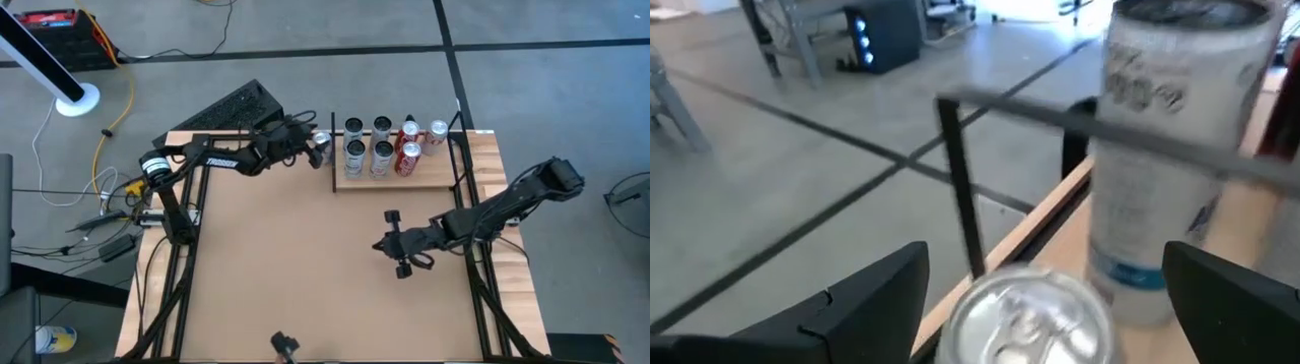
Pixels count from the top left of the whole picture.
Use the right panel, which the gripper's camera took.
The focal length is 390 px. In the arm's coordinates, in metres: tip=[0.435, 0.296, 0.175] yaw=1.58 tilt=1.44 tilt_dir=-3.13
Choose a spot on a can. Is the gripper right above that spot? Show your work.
Can: pixel (1026, 339)
Going straight down, the gripper lands at: (1048, 329)
Error right in the image ≈ -0.008 m
Error up in the image ≈ -0.002 m
Image right, in the arm's axes = (cos(yaw), sin(yaw)) = (cos(1.58), sin(1.58)) = (-0.009, 1.000)
Image up, in the arm's axes = (-sin(yaw), cos(yaw)) = (-1.000, -0.009)
Move = error right × image right + error up × image up = -0.008 × (-0.009, 1.000) + (-0.002) × (-1.000, -0.009) = (0.002, -0.008) m
Target = tip + move = (0.435, 0.296) + (0.002, -0.008) = (0.437, 0.288) m
Distance to move = √(0.002² + (-0.008)²) = 0.008 m
Lined up (within 0.02 m)? 0.008 < 0.02, so yes
